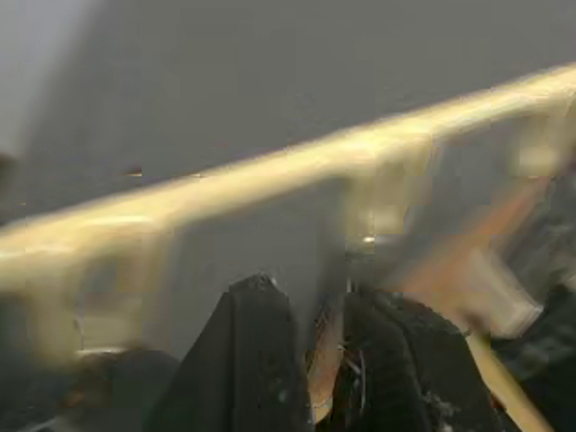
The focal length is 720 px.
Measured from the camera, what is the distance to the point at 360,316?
0.080 m

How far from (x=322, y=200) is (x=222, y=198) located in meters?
0.016

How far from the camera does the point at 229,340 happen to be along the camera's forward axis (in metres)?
0.075

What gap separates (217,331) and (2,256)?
0.023 meters

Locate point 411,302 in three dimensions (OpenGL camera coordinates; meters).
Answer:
(0.014, -0.010, -0.080)

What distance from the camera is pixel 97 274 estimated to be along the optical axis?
0.079m

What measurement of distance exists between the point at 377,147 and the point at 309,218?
1.3 centimetres

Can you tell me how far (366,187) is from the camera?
0.315 feet

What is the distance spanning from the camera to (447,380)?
0.235ft

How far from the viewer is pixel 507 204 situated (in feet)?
0.475

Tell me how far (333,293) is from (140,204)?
0.036 meters

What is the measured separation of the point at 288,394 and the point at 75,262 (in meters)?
0.027

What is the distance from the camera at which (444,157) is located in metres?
0.115

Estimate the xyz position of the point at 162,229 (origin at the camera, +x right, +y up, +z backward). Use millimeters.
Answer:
(-14, -2, -81)

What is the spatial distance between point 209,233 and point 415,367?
30mm

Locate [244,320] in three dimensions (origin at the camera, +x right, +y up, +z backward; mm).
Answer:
(-5, -11, -76)

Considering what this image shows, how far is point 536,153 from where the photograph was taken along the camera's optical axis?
128 mm

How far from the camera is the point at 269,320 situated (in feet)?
0.251
